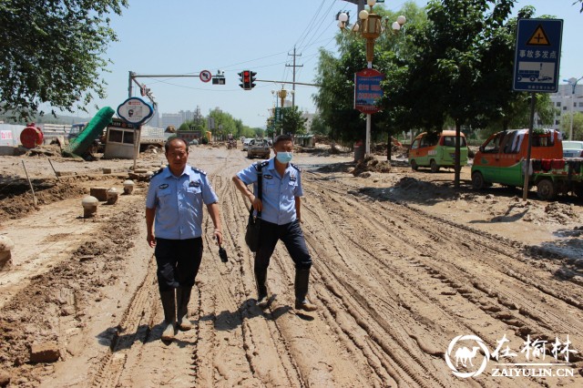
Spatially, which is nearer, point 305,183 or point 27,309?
point 27,309

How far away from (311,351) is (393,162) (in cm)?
2865

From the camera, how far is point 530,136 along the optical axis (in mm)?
11250

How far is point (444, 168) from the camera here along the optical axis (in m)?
26.5

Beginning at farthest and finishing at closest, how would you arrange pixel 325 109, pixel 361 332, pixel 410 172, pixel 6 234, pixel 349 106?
pixel 325 109
pixel 349 106
pixel 410 172
pixel 6 234
pixel 361 332

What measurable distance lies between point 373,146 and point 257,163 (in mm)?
40797

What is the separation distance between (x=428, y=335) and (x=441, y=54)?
13.0 meters

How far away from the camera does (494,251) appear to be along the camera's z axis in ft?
25.8

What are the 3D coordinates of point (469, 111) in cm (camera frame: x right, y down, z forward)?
(519, -240, 1491)

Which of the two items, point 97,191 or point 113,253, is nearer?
point 113,253

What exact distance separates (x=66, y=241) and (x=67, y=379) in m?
5.06

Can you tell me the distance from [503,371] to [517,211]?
7670 mm

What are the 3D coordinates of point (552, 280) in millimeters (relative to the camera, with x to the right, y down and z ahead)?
(3217, 1072, 6301)

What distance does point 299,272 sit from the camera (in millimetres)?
5258

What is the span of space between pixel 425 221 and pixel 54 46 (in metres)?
12.1

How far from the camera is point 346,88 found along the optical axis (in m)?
28.6

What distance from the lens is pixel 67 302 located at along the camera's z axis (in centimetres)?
555

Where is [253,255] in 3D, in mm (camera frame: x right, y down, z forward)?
(-565, 919, 7645)

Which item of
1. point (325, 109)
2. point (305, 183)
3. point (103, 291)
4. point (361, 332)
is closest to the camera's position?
point (361, 332)

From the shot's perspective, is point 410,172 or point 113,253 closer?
point 113,253

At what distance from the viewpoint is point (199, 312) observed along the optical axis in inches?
208

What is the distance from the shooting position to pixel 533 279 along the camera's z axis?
250 inches

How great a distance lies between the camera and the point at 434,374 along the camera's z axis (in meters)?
3.92
